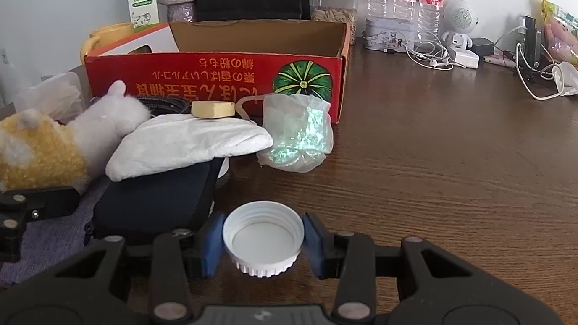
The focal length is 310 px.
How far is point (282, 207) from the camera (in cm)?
14.7
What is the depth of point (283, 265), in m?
0.125
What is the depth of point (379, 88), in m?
0.407
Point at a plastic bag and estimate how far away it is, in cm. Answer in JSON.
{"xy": [296, 121], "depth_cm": 22.1}
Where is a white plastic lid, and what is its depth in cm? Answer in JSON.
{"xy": [264, 234], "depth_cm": 14.0}
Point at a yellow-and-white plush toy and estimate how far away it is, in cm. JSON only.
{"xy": [30, 152], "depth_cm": 14.4}
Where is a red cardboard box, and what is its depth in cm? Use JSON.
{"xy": [231, 61], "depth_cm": 30.6}
